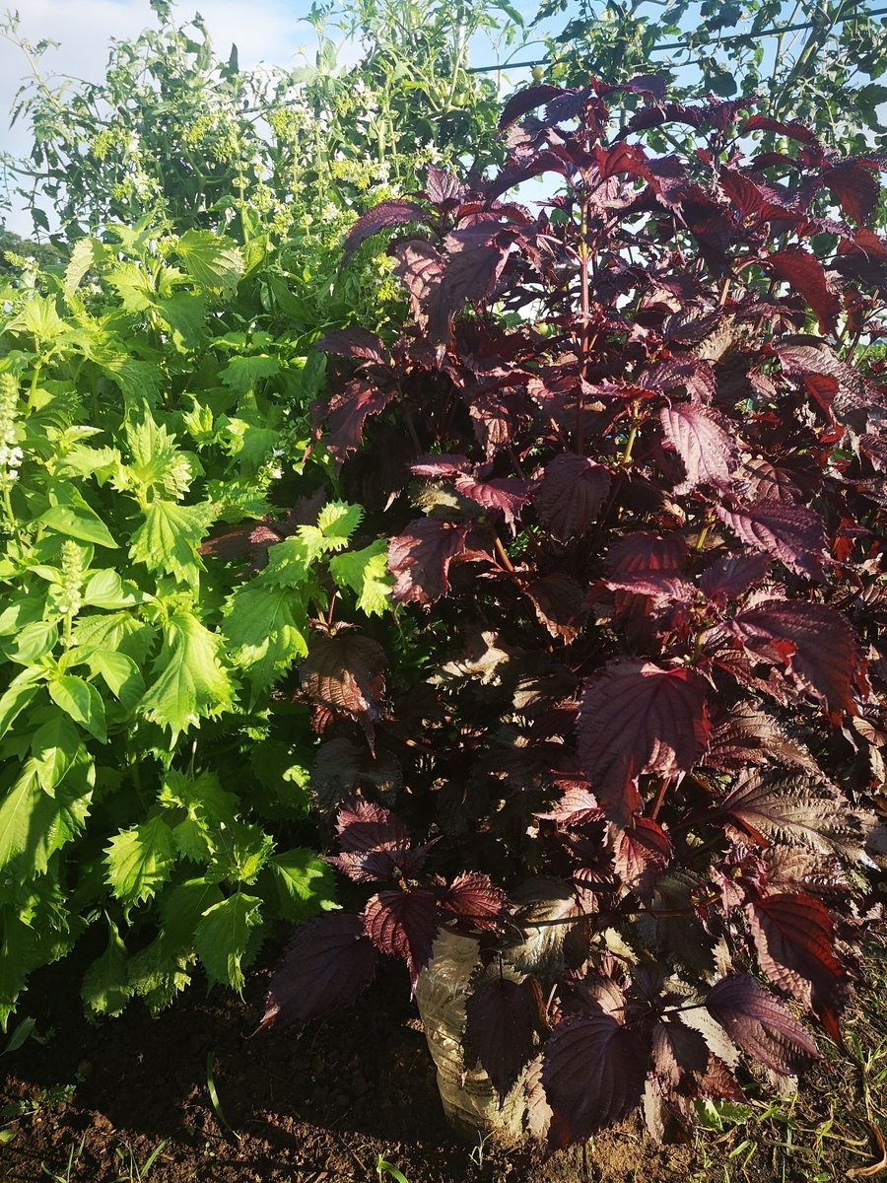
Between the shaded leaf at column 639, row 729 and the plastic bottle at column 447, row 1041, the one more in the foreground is the shaded leaf.
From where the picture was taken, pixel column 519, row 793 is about 927 mm away.
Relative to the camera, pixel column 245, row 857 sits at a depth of 1043 mm.
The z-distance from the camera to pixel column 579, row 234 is 961 mm.
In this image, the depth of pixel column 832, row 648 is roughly 754 mm.
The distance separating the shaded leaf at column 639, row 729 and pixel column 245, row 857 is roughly 446 mm.
